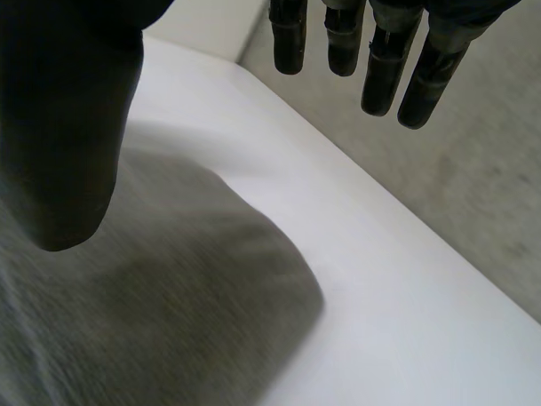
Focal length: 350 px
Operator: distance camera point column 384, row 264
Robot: 0.470 meters
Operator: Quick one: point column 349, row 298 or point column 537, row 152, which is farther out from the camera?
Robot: point column 537, row 152
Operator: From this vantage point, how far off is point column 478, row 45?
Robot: 0.598 meters
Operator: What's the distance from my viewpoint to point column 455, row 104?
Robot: 0.630 meters
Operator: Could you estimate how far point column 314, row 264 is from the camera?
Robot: 0.390 meters
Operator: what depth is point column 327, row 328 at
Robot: 0.323 meters
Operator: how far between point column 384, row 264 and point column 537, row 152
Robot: 0.337 meters
